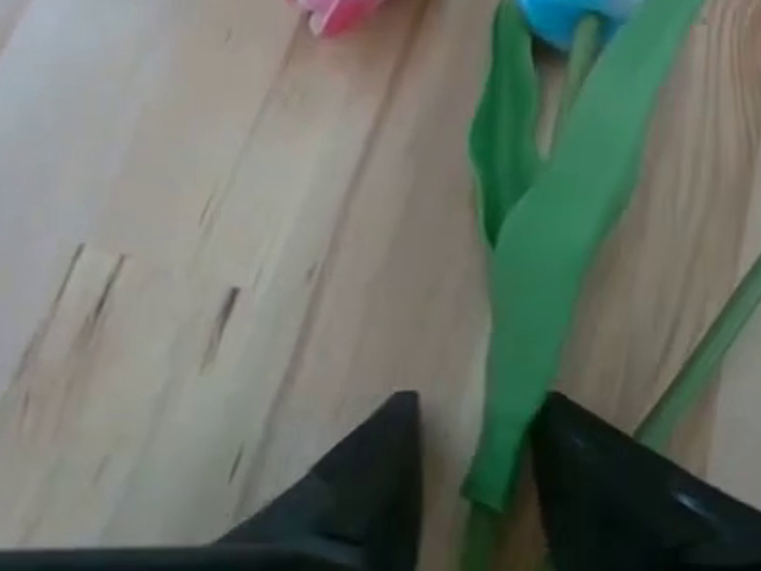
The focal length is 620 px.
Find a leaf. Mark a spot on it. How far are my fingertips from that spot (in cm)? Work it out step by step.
Where the fingertips would meet: at (477, 424), depth ≈ 11.0 cm
Leaf: at (504, 154), depth ≈ 12.6 cm
Ahead = object depth - fingertip depth = 12.6 - 11.0 = 1.6 cm
Right of the fingertips ≈ 0.7 cm
Down from the fingertips ≈ -5.1 cm
Total distance = √(ahead² + right² + down²) = √(1.6² + 0.7² + (-5.1)²) = 5.4 cm
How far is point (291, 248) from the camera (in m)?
0.128
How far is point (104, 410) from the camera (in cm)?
12.1
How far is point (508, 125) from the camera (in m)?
0.128
